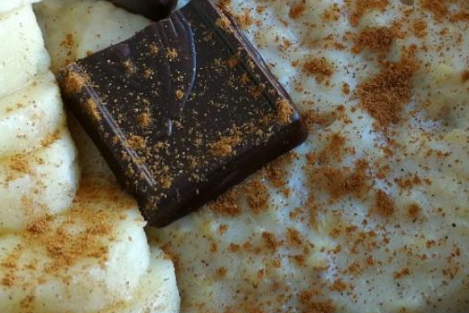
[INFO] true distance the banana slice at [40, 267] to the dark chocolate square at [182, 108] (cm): 3.3
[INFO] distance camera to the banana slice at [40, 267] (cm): 22.3
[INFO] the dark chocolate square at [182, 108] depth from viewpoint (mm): 240
